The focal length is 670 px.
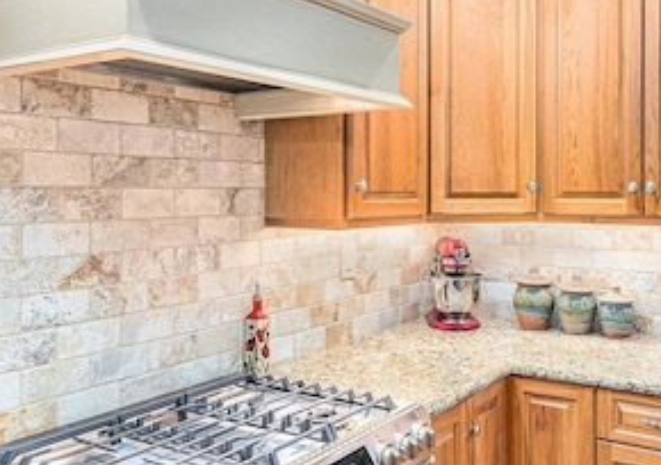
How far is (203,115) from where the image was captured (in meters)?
1.97

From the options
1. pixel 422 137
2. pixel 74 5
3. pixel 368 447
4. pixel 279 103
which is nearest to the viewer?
pixel 74 5

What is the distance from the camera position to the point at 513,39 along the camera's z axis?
238cm

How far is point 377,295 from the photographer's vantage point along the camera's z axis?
2.60m

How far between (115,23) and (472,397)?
1.39m

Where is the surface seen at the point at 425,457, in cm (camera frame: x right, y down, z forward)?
(24, 56, 168)

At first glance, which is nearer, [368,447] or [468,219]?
[368,447]

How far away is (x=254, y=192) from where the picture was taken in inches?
83.9

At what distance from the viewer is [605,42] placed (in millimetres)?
2223

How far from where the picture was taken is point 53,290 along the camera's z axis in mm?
1655

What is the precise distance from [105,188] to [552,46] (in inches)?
62.3

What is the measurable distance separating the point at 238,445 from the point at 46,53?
2.81 ft

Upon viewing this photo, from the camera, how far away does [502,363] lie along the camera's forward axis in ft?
6.97

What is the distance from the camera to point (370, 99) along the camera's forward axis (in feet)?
5.31

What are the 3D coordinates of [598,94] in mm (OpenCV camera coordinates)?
(948, -487, 2241)

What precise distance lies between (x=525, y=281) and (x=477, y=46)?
96cm

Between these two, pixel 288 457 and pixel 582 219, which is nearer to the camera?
pixel 288 457

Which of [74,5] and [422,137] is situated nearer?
[74,5]

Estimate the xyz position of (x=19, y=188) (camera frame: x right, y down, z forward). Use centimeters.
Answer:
(-66, -10, 159)

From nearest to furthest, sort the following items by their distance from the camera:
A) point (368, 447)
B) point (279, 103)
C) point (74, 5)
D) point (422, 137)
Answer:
point (74, 5)
point (368, 447)
point (279, 103)
point (422, 137)

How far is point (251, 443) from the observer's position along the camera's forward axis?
58.8 inches

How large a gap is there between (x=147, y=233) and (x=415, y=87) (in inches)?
38.9

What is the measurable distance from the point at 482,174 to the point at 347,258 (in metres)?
0.58
